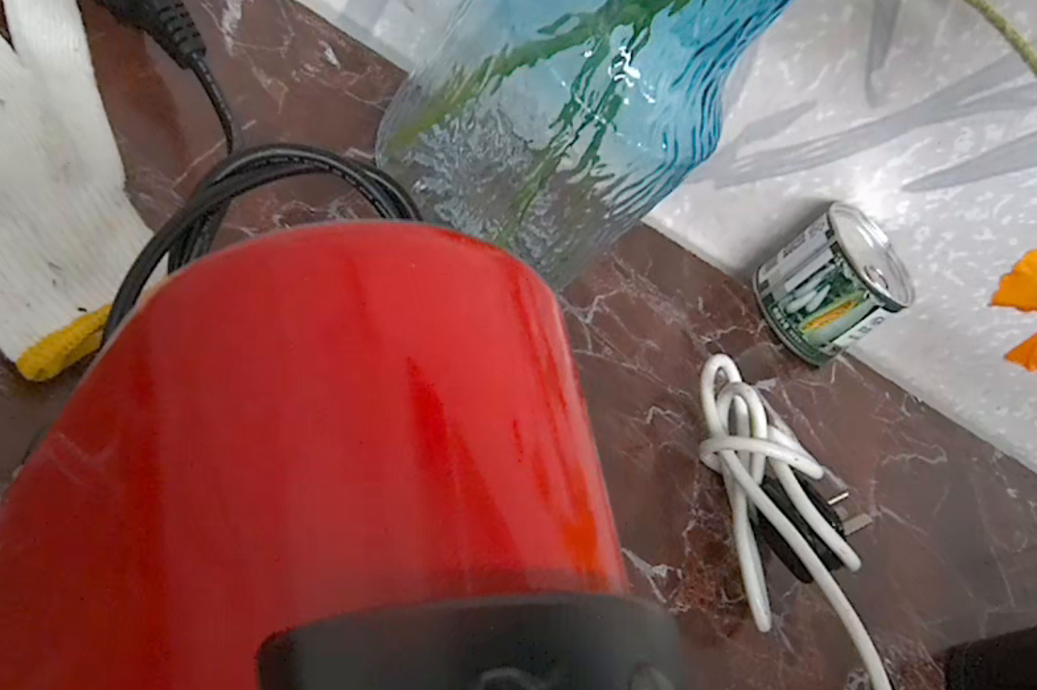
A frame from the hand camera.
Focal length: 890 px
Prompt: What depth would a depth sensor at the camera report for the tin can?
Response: Approximately 0.540 metres

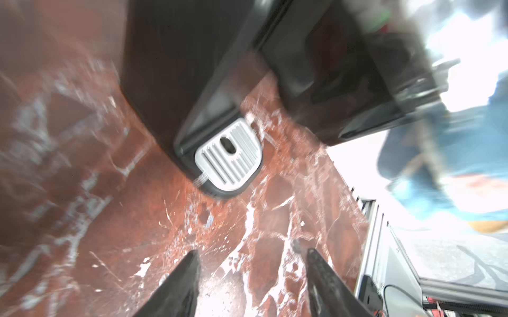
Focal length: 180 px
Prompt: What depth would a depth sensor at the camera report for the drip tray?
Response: Approximately 0.236 metres

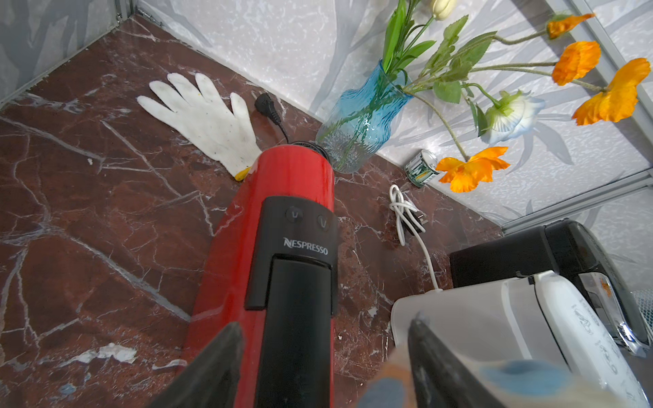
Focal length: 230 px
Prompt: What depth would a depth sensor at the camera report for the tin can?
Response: Approximately 0.605 metres

